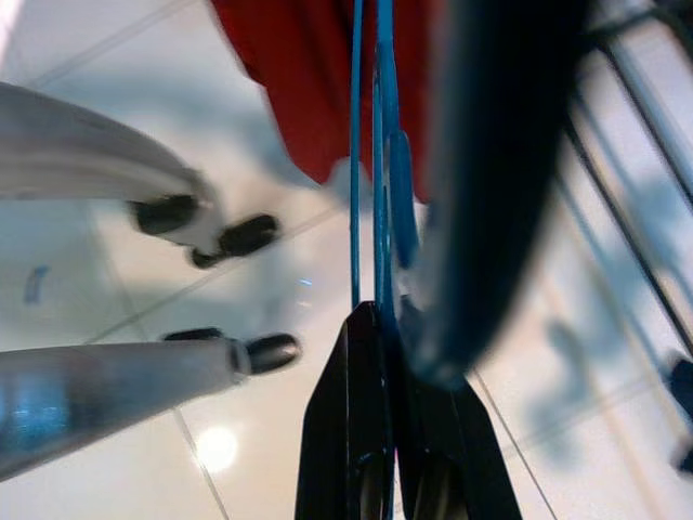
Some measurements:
What's the camera's distance to the point at (524, 216)? Answer: 0.070 meters
Which has the larger distance to the camera, the point at (537, 406) or the point at (370, 450)? Answer: the point at (537, 406)
What depth does the camera see the point at (449, 390) at? Answer: 0.073 meters
camera to the point at (534, 199) distance pls Answer: 0.070 meters
Range to the point at (590, 477)? Answer: 0.750 meters
Can you tell how far the point at (639, 395) is from the camera? Answer: 0.755 meters
Can you measure the point at (537, 406) to the point at (590, 477)? Answer: 0.145 meters
